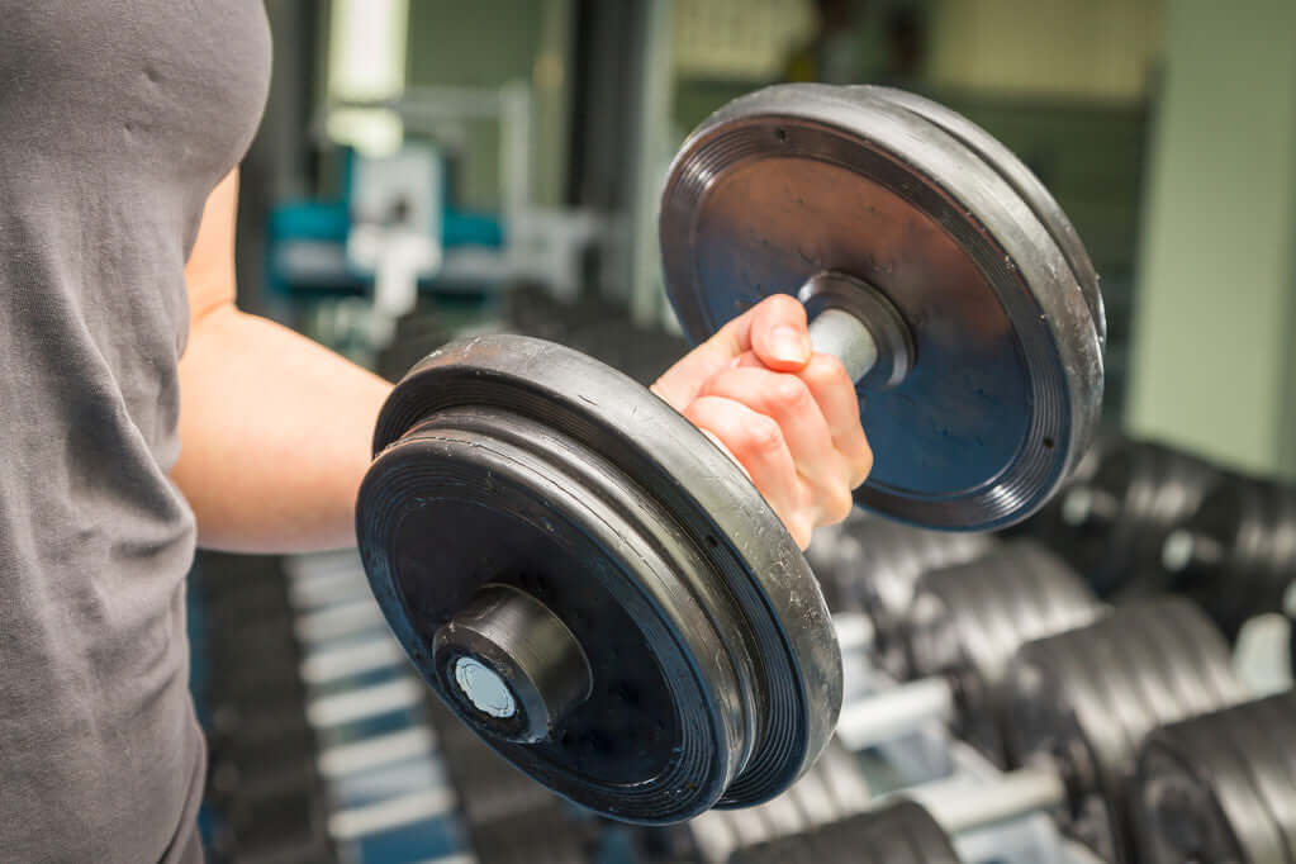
### How far does the rubber coated weight plate near (594, 582) lie from the point of view of this shot? Roughly is fine.
26 inches

### How far does the surface at (642, 664) lie from the point of view of this shot? Roughly is fine.
26 inches

### How far does the dumbbell end cap near (511, 665) lie from the point of view of this shot? Roughly is fine.
25 inches

### How far does the surface at (692, 454) lie from the point of view of this shot? Roughly is fine.
25 inches

### How far does the dumbbell near (658, 521) lie from the point of view of this shot? Roughly is fine.
25 inches

### How far does the surface at (164, 24) lie from the point of view of this shot? Roughly is fine.
26 inches

### Quick one: depth of the surface at (85, 270)? Roughly is fine.
26 inches

### How long would a straight line from the surface at (164, 24) to the dumbbell end cap near (511, 665) be? Roughly is fine.
11 inches

